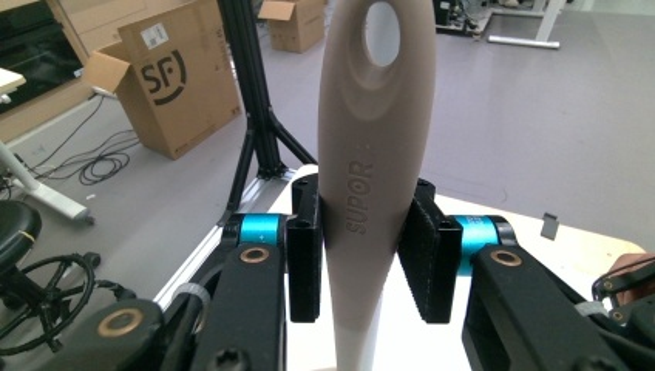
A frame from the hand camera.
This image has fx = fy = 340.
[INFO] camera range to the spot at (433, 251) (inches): 3.1
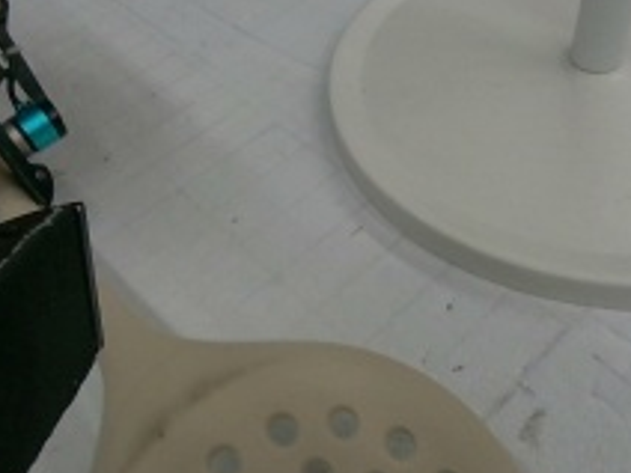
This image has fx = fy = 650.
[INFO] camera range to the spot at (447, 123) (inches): 9.1
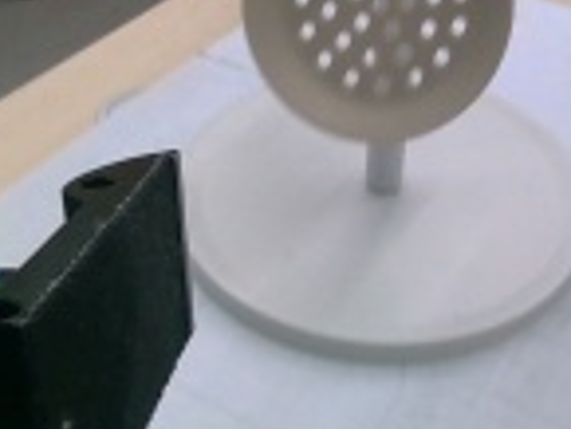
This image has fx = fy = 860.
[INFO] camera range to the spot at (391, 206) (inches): 16.6
